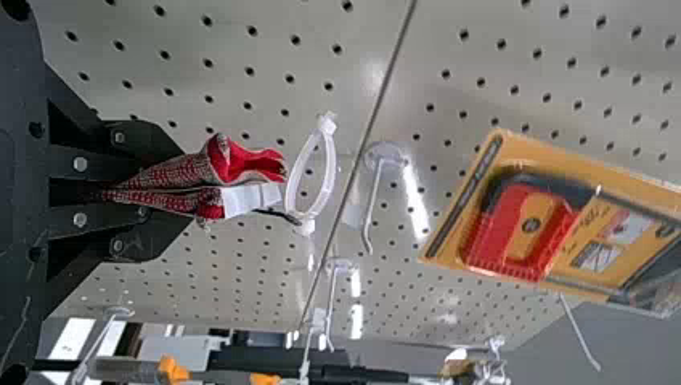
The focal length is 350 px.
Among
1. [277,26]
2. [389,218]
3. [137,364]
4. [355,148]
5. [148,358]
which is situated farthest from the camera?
[148,358]

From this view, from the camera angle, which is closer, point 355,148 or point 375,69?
point 375,69

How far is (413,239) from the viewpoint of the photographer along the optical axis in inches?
15.64

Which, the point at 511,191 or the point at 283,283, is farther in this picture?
the point at 283,283

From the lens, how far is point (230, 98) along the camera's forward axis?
0.26m

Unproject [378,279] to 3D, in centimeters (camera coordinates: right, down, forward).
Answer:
(4.9, 11.7, 45.7)

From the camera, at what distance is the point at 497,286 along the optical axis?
1.563 ft

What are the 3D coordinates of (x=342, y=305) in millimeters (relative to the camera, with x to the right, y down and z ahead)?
(3, 167, 505)

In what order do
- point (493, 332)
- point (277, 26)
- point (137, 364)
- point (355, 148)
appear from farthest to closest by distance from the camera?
1. point (493, 332)
2. point (137, 364)
3. point (355, 148)
4. point (277, 26)

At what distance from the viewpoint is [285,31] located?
23.2 centimetres

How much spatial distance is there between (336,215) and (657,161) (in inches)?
11.97

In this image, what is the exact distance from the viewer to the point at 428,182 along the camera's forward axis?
33.4cm

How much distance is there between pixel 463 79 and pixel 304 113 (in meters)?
0.12

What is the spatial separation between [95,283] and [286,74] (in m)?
0.39

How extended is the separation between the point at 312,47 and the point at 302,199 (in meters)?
0.15

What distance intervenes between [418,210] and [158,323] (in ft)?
1.43

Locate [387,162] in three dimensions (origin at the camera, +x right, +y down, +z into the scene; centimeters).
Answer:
(4.2, -2.5, 31.1)

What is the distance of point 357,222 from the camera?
1.226 feet

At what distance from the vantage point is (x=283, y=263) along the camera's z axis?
0.42 metres

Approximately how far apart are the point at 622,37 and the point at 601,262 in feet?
0.59

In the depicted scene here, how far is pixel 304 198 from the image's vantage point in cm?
34.2

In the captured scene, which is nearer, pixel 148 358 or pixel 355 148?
pixel 355 148

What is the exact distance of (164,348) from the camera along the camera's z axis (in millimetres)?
1174
